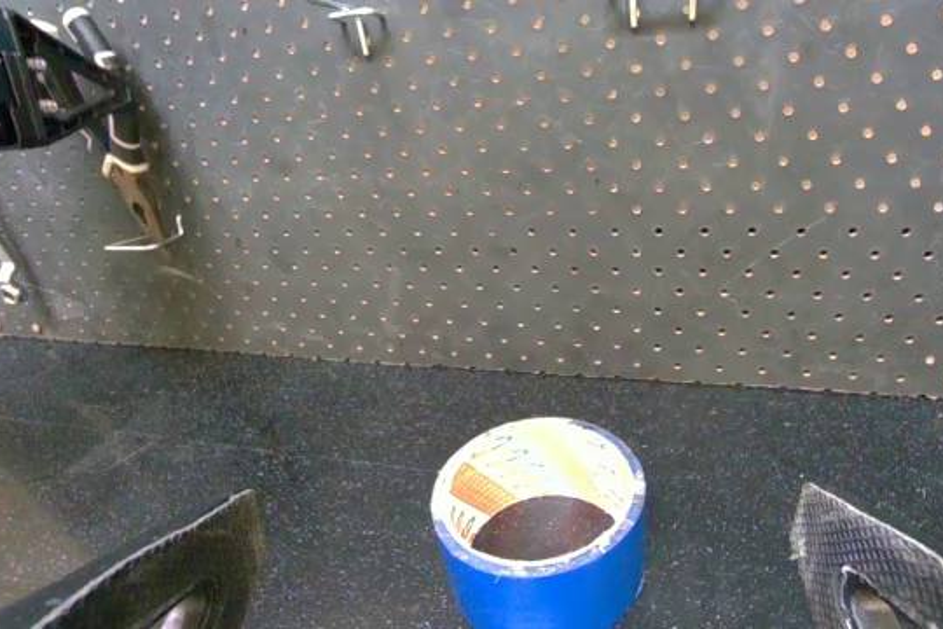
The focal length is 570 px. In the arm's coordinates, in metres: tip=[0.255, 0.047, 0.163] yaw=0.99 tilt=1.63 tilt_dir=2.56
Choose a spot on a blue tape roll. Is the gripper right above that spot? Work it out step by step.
Blue tape roll: at (571, 591)
Going straight down, the gripper lands: below the image
Error right in the image: about -0.002 m
Error up in the image: about 0.065 m
Image right, in the arm's axes = (cos(yaw), sin(yaw)) = (cos(0.99), sin(0.99)) = (0.549, 0.836)
Image up, in the arm's axes = (-sin(yaw), cos(yaw)) = (-0.836, 0.549)
Move = error right * image right + error up * image up = -0.002 * (0.549, 0.836) + 0.065 * (-0.836, 0.549) = (-0.055, 0.034) m
Target = tip + move = (0.255, 0.047) + (-0.055, 0.034) = (0.200, 0.081) m
Distance to move = sqrt((-0.055)^2 + 0.034^2) = 0.065 m
Lined up (within 0.02 m)? 0.065 >= 0.02, so no
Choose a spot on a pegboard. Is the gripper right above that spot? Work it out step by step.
Pegboard: at (758, 198)
Going straight down, the gripper lands: below the image
Error right in the image: about 0.108 m
Error up in the image: about 0.251 m
Image right, in the arm's axes = (cos(yaw), sin(yaw)) = (cos(0.99), sin(0.99)) = (0.549, 0.836)
Image up, in the arm's axes = (-sin(yaw), cos(yaw)) = (-0.836, 0.549)
Move = error right * image right + error up * image up = 0.108 * (0.549, 0.836) + 0.251 * (-0.836, 0.549) = (-0.151, 0.228) m
Target = tip + move = (0.255, 0.047) + (-0.151, 0.228) = (0.104, 0.275) m
Distance to move = sqrt((-0.151)^2 + 0.228^2) = 0.273 m
Lined up (within 0.02 m)? 0.273 >= 0.02, so no
